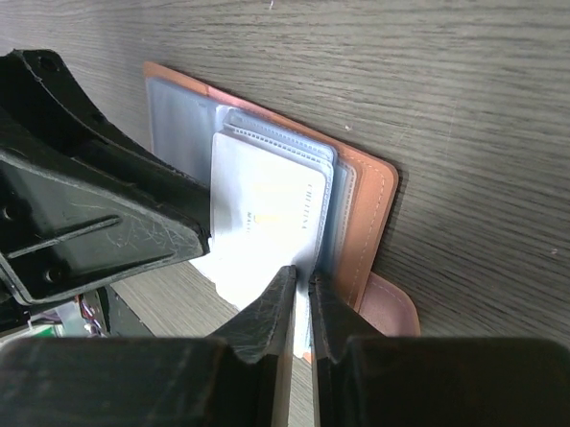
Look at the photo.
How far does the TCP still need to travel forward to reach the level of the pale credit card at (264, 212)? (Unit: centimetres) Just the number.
1.8
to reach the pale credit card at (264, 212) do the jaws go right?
no
